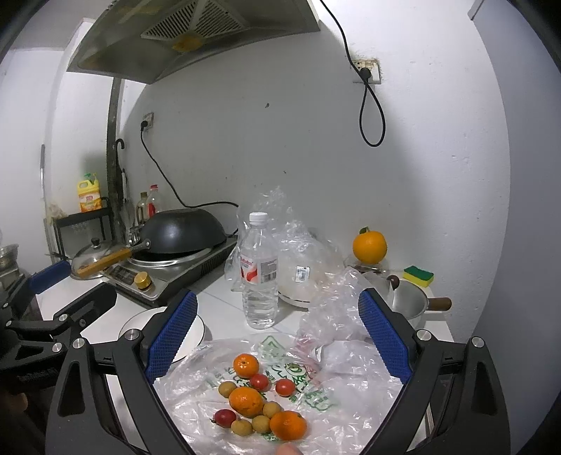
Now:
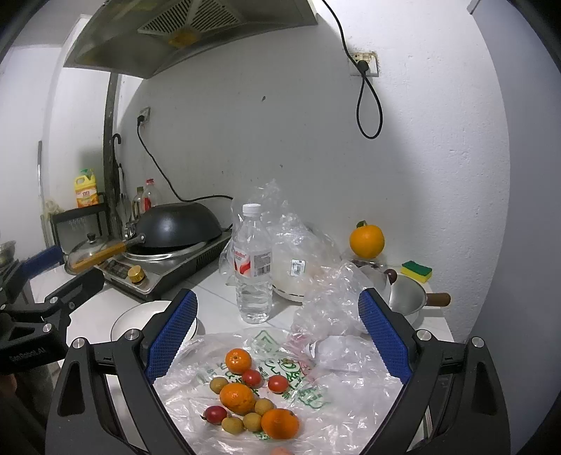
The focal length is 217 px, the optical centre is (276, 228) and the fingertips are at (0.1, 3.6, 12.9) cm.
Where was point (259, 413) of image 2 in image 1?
[267, 415]
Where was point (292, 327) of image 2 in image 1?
[298, 332]
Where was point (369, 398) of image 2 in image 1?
[374, 400]
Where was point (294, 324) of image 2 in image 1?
[300, 329]
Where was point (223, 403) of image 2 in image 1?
[232, 407]
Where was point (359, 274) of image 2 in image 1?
[363, 281]
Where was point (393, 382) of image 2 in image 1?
[396, 384]
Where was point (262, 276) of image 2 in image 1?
[268, 283]
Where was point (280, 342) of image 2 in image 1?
[286, 347]
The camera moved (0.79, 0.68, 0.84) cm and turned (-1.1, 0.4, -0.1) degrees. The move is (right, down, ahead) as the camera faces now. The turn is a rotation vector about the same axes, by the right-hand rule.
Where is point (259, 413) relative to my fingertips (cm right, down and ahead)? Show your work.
Match in image 1: (267, 415)
Lens distortion: too large to triangulate
Estimated depth: about 19.1 cm
Right of the camera: about -2.2 cm
Down from the camera: about 22.5 cm
From the fingertips = (right, down, depth) - fingertips = (-2.2, 22.5, 19.1) - (0.1, 3.6, 12.9) = (-2.3, 18.9, 6.2) cm
Between the fingers? no
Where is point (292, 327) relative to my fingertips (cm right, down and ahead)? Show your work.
Match in image 1: (298, 332)
Lens distortion: small
With the camera's turn undone = (298, 332) rotated by (1.1, -0.4, 0.1) degrees = (296, 327)
Disparity in x = 296 - 292 = 4 px, too small to triangulate
Estimated depth: about 31.9 cm
Right of the camera: about 2.5 cm
Down from the camera: about 15.7 cm
From the fingertips = (right, down, depth) - fingertips = (2.5, 15.7, 31.9) - (0.1, 3.6, 12.9) = (2.4, 12.1, 19.0) cm
Between the fingers? no
